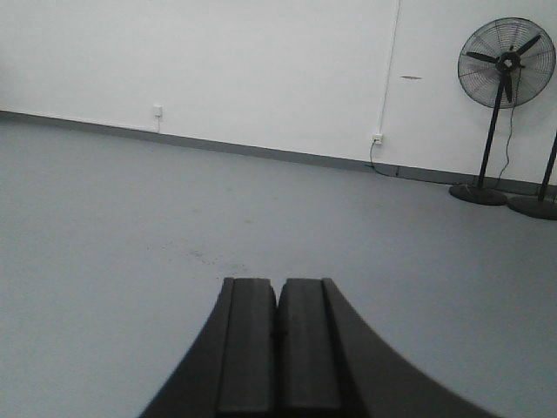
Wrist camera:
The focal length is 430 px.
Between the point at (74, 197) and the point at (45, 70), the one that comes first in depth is the point at (74, 197).
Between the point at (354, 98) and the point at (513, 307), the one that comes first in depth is the point at (513, 307).
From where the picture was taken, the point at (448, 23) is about 3.19 meters away.
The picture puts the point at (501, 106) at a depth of 3.14 meters.
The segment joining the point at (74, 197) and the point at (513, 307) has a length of 2.45 meters.
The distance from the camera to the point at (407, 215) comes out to 2.79 meters.
